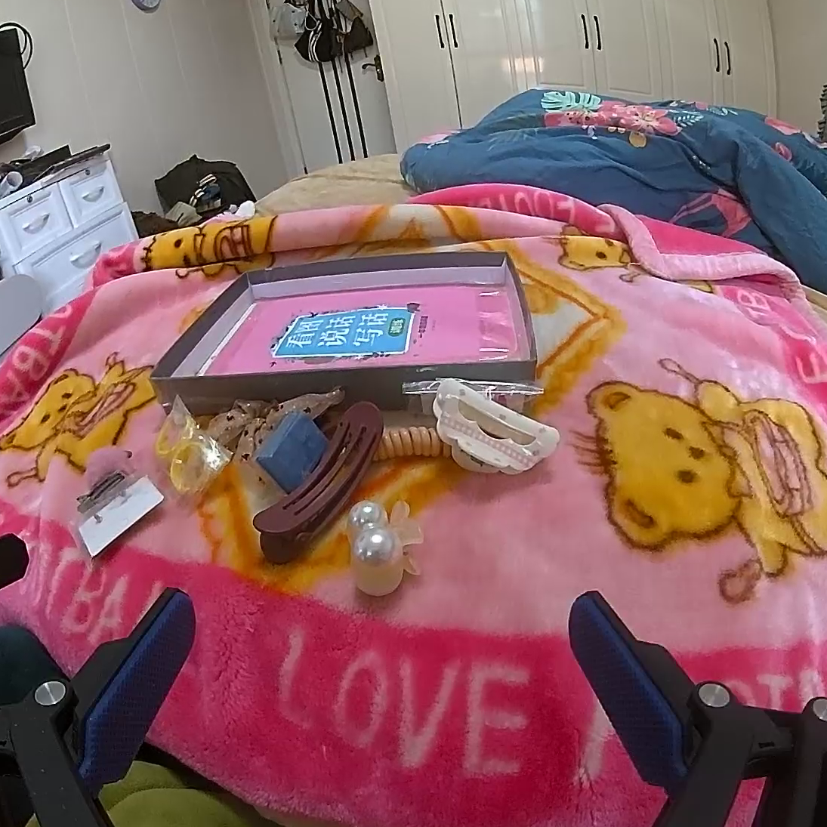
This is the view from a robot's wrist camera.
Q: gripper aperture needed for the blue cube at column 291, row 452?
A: Best guess: 44 mm.
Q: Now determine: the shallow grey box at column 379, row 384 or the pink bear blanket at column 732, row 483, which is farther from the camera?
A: The shallow grey box is farther.
